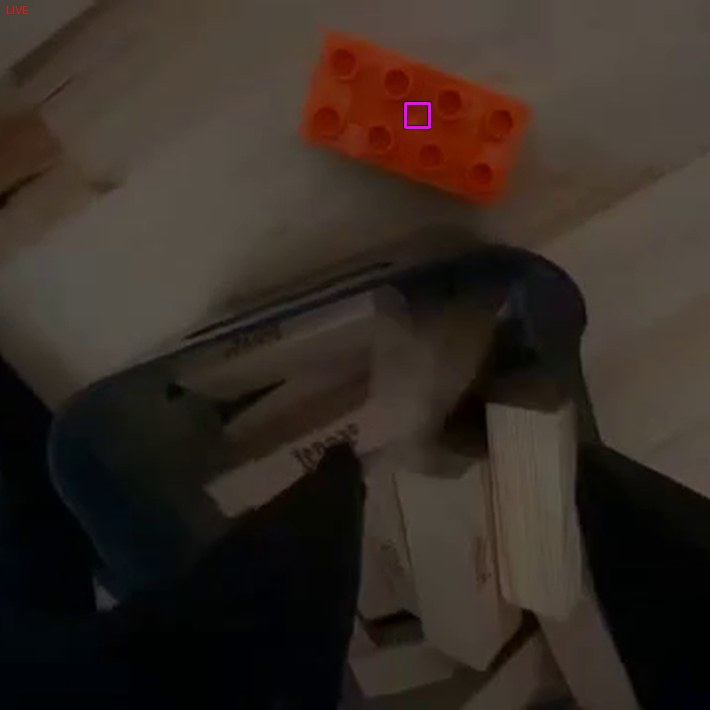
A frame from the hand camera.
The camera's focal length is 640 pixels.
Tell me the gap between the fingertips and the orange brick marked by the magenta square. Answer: 12.1 centimetres
